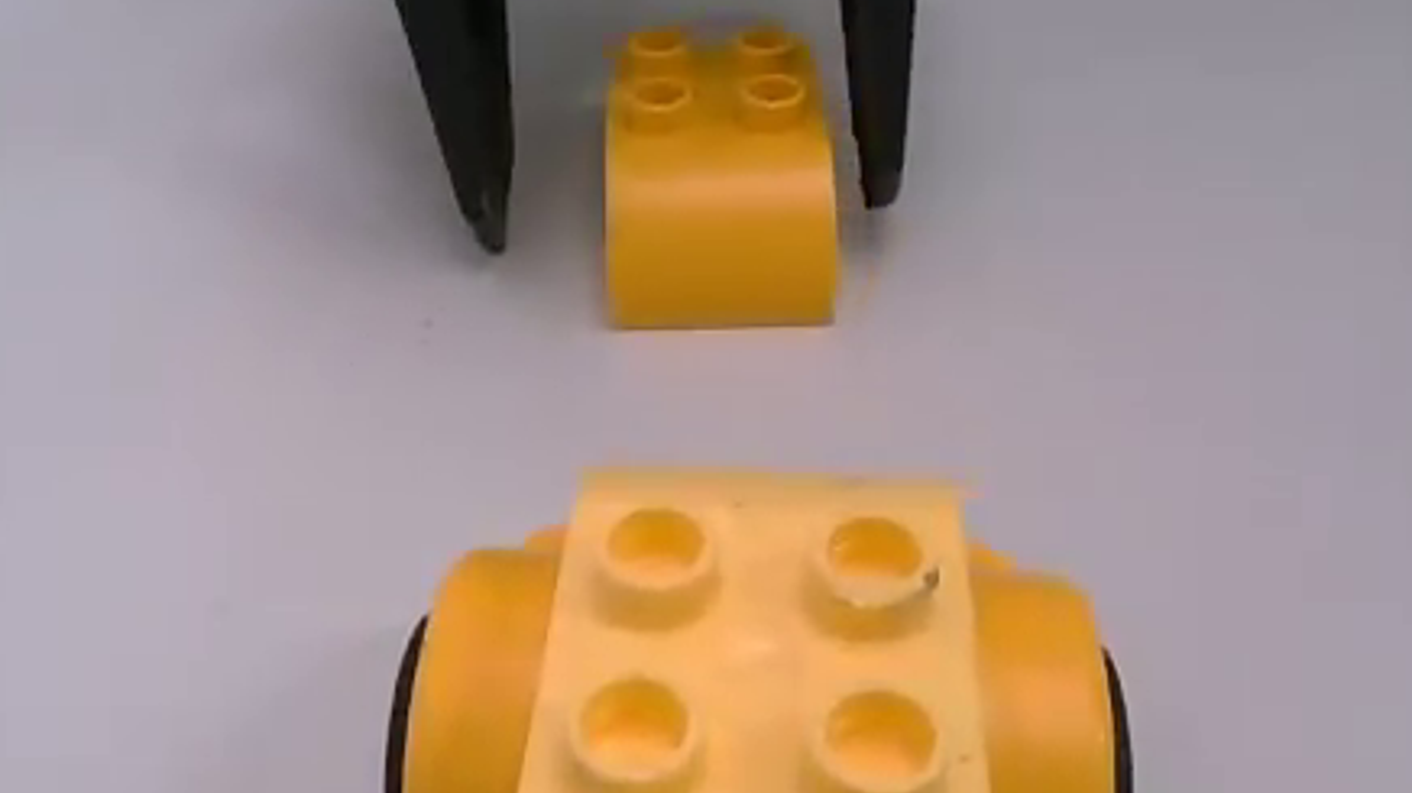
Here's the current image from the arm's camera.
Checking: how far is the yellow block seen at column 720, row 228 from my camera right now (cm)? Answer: That's 17.4 centimeters.
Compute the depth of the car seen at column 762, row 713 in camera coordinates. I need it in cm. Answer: Approximately 8.7 centimeters.
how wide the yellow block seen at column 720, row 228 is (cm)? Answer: Approximately 3.2 centimeters.
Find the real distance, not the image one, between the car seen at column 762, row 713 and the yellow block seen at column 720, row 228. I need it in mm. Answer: Best guess: 103 millimeters.
